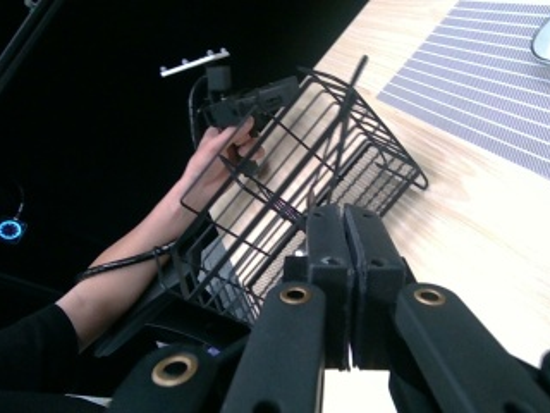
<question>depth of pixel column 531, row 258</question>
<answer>The camera is 24.6 centimetres from pixel column 531, row 258.</answer>
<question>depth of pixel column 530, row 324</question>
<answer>The camera is 22.9 centimetres from pixel column 530, row 324.</answer>
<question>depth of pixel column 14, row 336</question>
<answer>The camera is 48.2 centimetres from pixel column 14, row 336.</answer>
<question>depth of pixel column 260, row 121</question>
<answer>The camera is 56.2 centimetres from pixel column 260, row 121.</answer>
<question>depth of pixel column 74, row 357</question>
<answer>The camera is 52.0 centimetres from pixel column 74, row 357.</answer>
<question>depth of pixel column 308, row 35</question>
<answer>The camera is 118.0 centimetres from pixel column 308, row 35.</answer>
